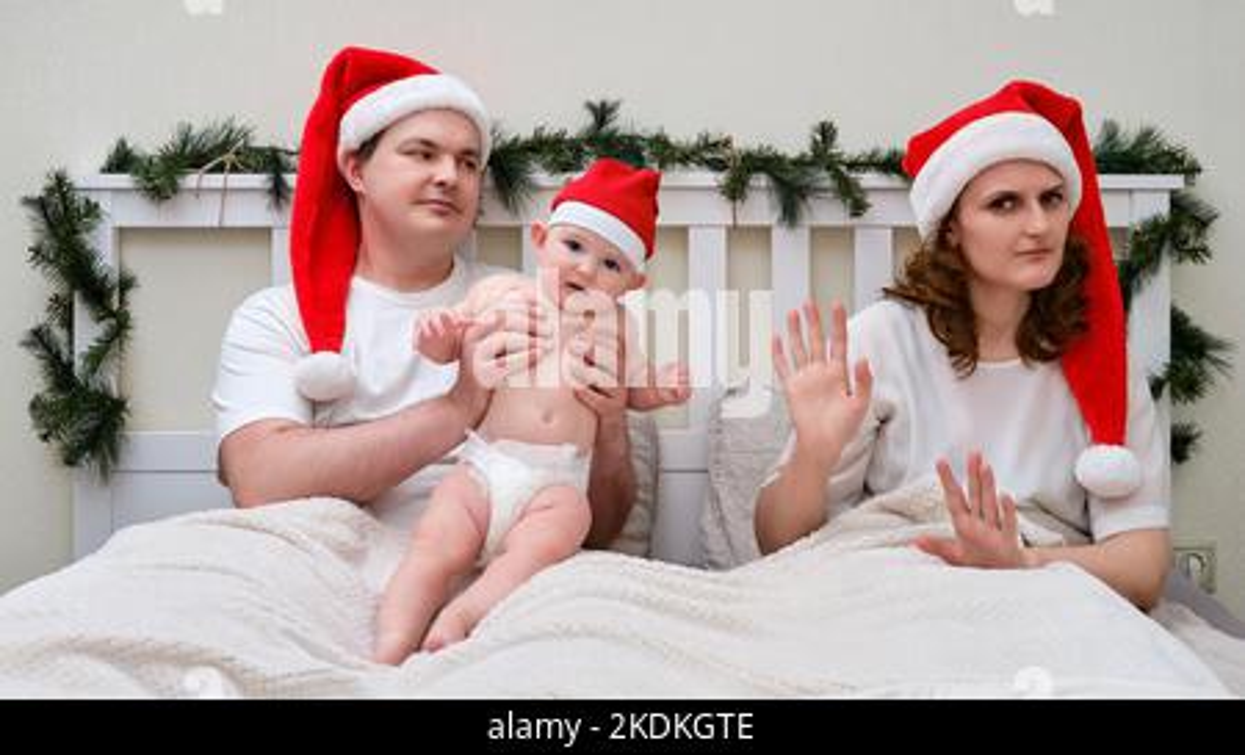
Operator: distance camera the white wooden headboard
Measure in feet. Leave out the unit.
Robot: 9.3
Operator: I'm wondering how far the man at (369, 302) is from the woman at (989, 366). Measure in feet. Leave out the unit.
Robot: 2.9
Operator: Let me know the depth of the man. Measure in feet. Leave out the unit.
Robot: 8.5
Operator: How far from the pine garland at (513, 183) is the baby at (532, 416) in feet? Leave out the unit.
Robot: 2.0
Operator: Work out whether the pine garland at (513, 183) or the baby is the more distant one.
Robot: pine garland
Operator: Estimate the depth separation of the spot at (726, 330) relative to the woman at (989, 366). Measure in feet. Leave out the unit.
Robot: 1.2
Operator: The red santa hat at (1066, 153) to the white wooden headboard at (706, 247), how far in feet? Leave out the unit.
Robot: 2.1
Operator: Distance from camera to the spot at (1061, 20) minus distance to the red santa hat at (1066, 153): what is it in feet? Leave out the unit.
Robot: 1.7
